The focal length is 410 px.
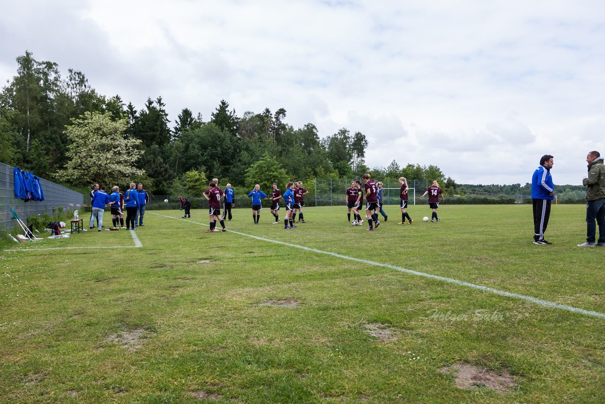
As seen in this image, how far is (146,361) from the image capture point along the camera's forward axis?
3080 millimetres

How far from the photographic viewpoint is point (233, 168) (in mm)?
72704

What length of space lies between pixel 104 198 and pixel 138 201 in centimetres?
223

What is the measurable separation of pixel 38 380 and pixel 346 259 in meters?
5.66

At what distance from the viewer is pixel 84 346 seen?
3416 millimetres

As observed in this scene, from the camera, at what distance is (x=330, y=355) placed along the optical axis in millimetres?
3109

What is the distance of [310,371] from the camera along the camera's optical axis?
112 inches

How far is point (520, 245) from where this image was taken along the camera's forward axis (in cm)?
953

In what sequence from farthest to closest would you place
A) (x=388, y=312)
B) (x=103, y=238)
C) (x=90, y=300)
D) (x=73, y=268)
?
(x=103, y=238) → (x=73, y=268) → (x=90, y=300) → (x=388, y=312)

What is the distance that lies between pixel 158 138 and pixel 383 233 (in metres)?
67.5

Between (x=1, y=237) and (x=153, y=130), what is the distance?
66824 millimetres

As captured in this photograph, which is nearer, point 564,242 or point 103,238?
point 564,242

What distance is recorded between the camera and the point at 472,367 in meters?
2.90

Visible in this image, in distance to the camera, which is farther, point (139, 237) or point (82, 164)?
point (82, 164)

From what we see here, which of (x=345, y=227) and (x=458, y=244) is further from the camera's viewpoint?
(x=345, y=227)

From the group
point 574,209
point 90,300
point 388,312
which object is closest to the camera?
point 388,312

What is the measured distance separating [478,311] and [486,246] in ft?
18.6

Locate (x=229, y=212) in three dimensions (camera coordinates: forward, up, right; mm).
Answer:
(21534, -569, -3843)

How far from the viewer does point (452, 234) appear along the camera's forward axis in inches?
486

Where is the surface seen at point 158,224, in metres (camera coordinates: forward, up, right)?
(20.93, -1.17, -7.43)

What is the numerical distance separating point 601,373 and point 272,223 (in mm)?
16828

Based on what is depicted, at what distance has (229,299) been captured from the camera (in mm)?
4919

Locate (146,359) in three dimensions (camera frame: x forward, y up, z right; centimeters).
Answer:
(311, -121, -119)
